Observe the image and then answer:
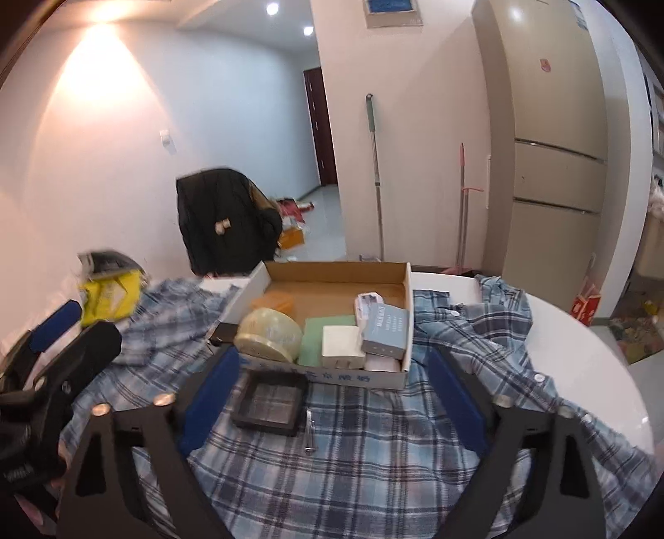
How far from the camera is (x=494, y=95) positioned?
0.81 meters

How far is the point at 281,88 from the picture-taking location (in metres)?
2.86

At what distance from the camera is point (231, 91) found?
201.8cm

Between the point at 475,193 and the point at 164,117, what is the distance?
7.621 feet

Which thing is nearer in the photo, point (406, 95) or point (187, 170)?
point (406, 95)

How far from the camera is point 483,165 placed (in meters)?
1.17

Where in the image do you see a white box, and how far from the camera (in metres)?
(342, 350), 0.265 metres

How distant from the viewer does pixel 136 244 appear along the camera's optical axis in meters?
1.42

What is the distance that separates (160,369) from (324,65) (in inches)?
65.48

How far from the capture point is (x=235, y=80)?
6.643 feet

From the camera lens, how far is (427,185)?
1.37 metres

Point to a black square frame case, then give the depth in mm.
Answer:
(270, 402), 253 mm

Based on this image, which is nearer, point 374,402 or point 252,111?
point 374,402

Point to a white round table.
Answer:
[581,332]

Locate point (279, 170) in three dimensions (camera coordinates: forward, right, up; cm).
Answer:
(311.9, -68.2, 140.8)

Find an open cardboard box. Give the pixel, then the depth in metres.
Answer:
(332, 375), 0.249 metres

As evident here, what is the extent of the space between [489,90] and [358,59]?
755 mm

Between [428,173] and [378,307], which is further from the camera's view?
[428,173]

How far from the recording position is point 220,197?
1317 millimetres

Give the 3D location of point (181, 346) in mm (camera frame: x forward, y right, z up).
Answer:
(341, -235, -109)

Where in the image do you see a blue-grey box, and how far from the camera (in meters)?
[386, 328], 0.271 meters

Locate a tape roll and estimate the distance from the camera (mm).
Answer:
[270,332], 253 mm

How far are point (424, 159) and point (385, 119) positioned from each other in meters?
0.32
